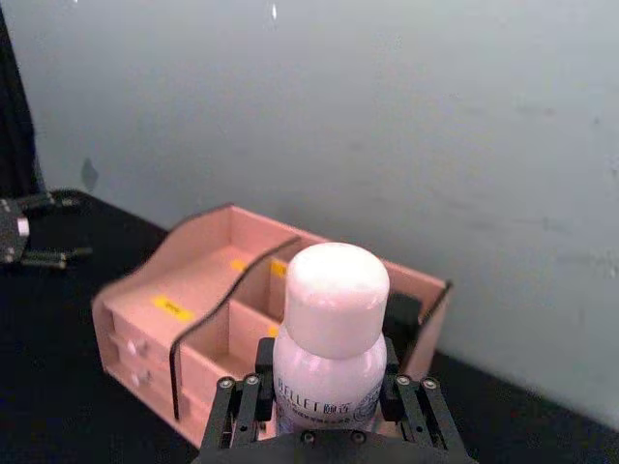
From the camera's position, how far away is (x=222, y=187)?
1.974ft

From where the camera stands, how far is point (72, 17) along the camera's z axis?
67.6cm

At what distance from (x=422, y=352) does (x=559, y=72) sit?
0.270 m

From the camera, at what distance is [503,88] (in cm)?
35.6

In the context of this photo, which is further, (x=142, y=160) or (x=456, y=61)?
(x=142, y=160)

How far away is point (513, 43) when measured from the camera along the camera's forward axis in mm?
341

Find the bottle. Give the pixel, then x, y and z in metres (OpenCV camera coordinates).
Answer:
[328,338], at (0.006, 0.032, 0.114)

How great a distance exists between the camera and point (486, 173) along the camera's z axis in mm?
387

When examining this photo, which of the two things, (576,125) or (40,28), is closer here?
(576,125)

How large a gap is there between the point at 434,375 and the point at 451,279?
4.33 inches

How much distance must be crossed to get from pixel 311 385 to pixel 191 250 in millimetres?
348

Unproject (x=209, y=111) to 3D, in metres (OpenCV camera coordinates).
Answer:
(-0.146, -0.181, 0.569)

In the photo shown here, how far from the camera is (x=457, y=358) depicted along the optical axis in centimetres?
46.8

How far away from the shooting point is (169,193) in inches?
26.83

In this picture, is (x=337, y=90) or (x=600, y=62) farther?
(x=337, y=90)

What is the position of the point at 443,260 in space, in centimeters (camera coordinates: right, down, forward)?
(15.9, 3.3, 44.2)

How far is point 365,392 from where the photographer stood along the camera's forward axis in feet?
0.407

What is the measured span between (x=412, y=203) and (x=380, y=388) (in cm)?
33.4
